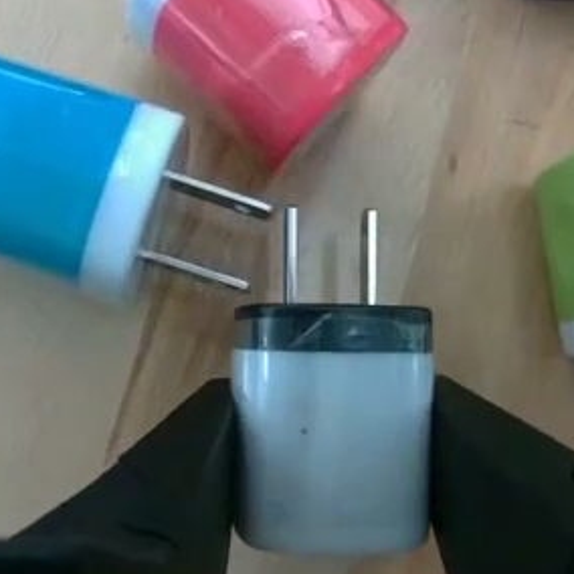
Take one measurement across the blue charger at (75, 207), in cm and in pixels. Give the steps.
Real size: about 2.5 cm
Opposite edges: (54, 273), (114, 93)
Size in the image = sqrt((114 - 54)^2 + (273 - 93)^2) = 190 px
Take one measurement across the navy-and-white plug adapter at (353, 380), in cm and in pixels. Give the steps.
Real size: about 2.7 cm
Opposite edges: (233, 380), (433, 380)
Size in the image = 433 - 233 = 200 px
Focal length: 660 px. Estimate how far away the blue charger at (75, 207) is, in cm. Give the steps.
Distance = focal length * real size / size in the image = 660 * 2.5 / 190 = 8.7 cm
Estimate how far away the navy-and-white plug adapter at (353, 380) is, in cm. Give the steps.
Distance = focal length * real size / size in the image = 660 * 2.7 / 200 = 8.9 cm
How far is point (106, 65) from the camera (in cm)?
11.4
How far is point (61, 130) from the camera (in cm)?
8.5
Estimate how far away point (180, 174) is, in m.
0.093
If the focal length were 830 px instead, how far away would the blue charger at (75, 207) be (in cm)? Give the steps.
Distance = focal length * real size / size in the image = 830 * 2.5 / 190 = 10.9 cm
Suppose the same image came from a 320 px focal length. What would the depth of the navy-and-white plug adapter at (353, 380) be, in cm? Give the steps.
Distance = focal length * real size / size in the image = 320 * 2.7 / 200 = 4.3 cm
